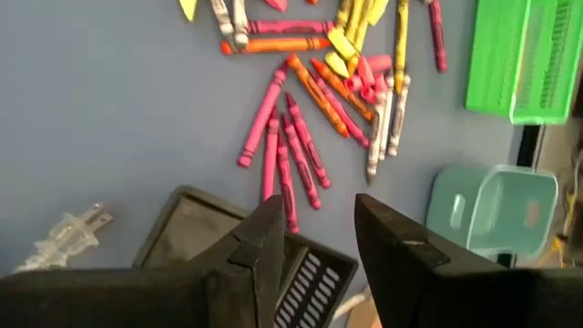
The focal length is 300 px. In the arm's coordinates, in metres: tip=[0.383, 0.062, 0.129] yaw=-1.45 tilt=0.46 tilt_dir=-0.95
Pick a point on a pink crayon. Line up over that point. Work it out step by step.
Pink crayon: pixel (301, 126)
Going straight down, the gripper lands at: (233, 163)
Offset right in the picture ≈ 0.057 m
Offset up in the picture ≈ 0.028 m
Picture right, in the arm's axes = (cos(yaw), sin(yaw)) = (cos(-1.45), sin(-1.45)) = (0.121, -0.993)
Picture up, in the arm's axes = (-sin(yaw), cos(yaw)) = (0.993, 0.121)
Move = offset right * picture right + offset up * picture up = 0.057 * (0.121, -0.993) + 0.028 * (0.993, 0.121) = (0.035, -0.053) m
Goal = tip + move = (0.383, 0.062) + (0.035, -0.053) = (0.418, 0.009) m
Length of the move = sqrt(0.035^2 + (-0.053)^2) = 0.064 m
Lined up to begin with (within 0.02 m)? 0.064 >= 0.02, so no
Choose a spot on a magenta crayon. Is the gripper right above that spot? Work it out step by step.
Magenta crayon: pixel (261, 117)
Going straight down, the gripper lands at: (233, 163)
Offset right in the picture ≈ 0.021 m
Offset up in the picture ≈ 0.036 m
Picture right, in the arm's axes = (cos(yaw), sin(yaw)) = (cos(-1.45), sin(-1.45)) = (0.121, -0.993)
Picture up, in the arm's axes = (-sin(yaw), cos(yaw)) = (0.993, 0.121)
Move = offset right * picture right + offset up * picture up = 0.021 * (0.121, -0.993) + 0.036 * (0.993, 0.121) = (0.038, -0.016) m
Goal = tip + move = (0.383, 0.062) + (0.038, -0.016) = (0.421, 0.046) m
Length of the move = sqrt(0.038^2 + (-0.016)^2) = 0.041 m
Lined up (within 0.02 m)? 0.041 >= 0.02, so no
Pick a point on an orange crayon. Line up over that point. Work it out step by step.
Orange crayon: pixel (294, 63)
Going straight down, the gripper lands at: (233, 163)
Offset right in the picture ≈ 0.048 m
Offset up in the picture ≈ 0.078 m
Picture right, in the arm's axes = (cos(yaw), sin(yaw)) = (cos(-1.45), sin(-1.45)) = (0.121, -0.993)
Picture up, in the arm's axes = (-sin(yaw), cos(yaw)) = (0.993, 0.121)
Move = offset right * picture right + offset up * picture up = 0.048 * (0.121, -0.993) + 0.078 * (0.993, 0.121) = (0.083, -0.038) m
Goal = tip + move = (0.383, 0.062) + (0.083, -0.038) = (0.466, 0.024) m
Length of the move = sqrt(0.083^2 + (-0.038)^2) = 0.091 m
Lined up to begin with (within 0.02 m)? 0.091 >= 0.02, so no
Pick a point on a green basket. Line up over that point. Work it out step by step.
Green basket: pixel (543, 26)
Going straight down, the gripper lands at: (233, 163)
Offset right in the picture ≈ 0.366 m
Offset up in the picture ≈ 0.142 m
Picture right, in the arm's axes = (cos(yaw), sin(yaw)) = (cos(-1.45), sin(-1.45)) = (0.121, -0.993)
Picture up, in the arm's axes = (-sin(yaw), cos(yaw)) = (0.993, 0.121)
Move = offset right * picture right + offset up * picture up = 0.366 * (0.121, -0.993) + 0.142 * (0.993, 0.121) = (0.185, -0.346) m
Goal = tip + move = (0.383, 0.062) + (0.185, -0.346) = (0.568, -0.284) m
Length of the move = sqrt(0.185^2 + (-0.346)^2) = 0.392 m
Lined up to begin with (within 0.02 m)? 0.392 >= 0.02, so no
